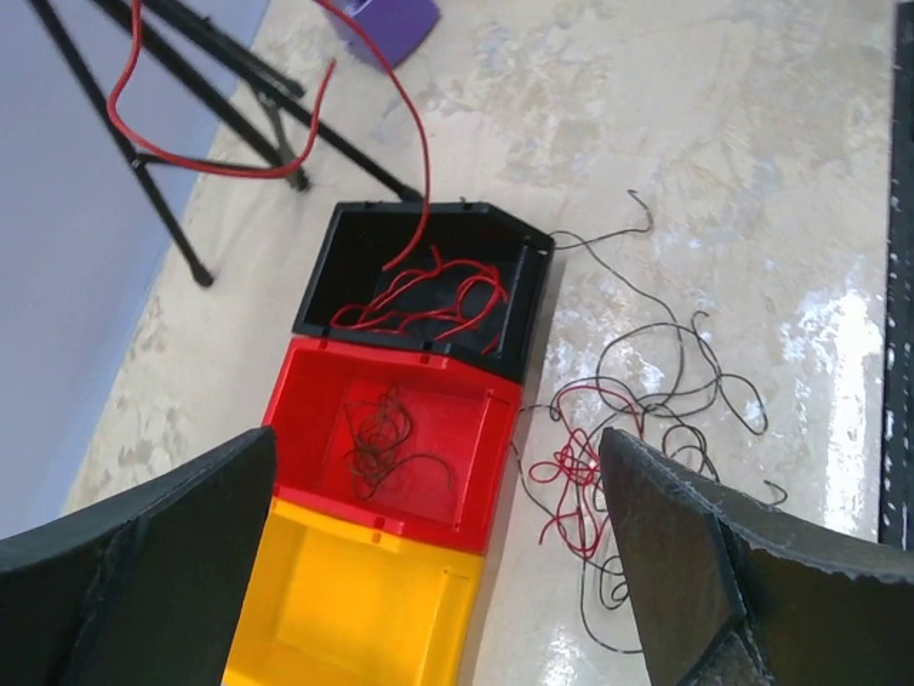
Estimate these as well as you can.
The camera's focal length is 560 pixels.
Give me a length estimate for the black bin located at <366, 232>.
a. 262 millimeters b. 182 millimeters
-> b. 182 millimeters
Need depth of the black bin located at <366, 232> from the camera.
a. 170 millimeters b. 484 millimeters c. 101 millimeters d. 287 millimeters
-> b. 484 millimeters
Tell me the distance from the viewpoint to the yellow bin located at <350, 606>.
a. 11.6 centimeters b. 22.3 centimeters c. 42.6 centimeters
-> c. 42.6 centimeters
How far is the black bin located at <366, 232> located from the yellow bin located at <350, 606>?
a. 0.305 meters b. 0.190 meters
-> a. 0.305 meters
